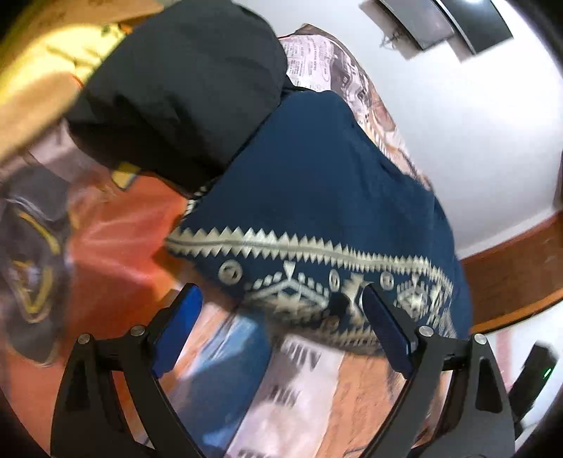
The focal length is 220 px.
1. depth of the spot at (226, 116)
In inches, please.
About 4.4 inches.
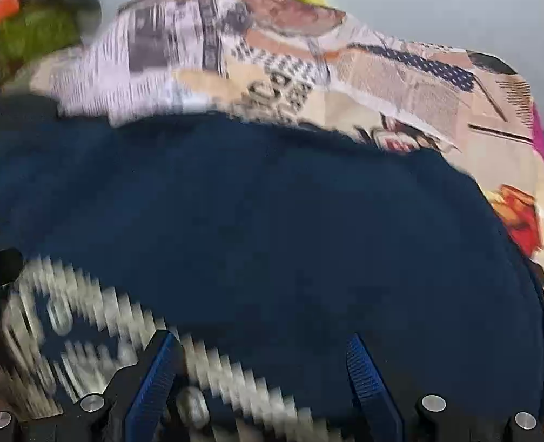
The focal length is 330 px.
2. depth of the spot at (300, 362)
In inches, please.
About 4.8 inches.
